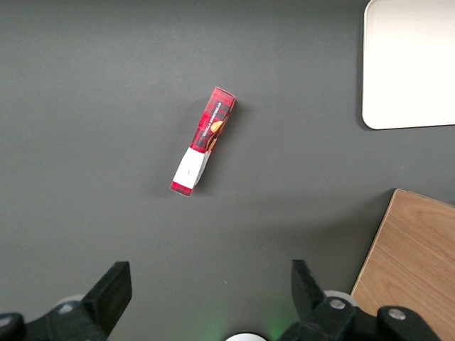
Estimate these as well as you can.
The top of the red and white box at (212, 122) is 0.11 metres above the table.
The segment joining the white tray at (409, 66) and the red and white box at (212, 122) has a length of 0.44 metres.
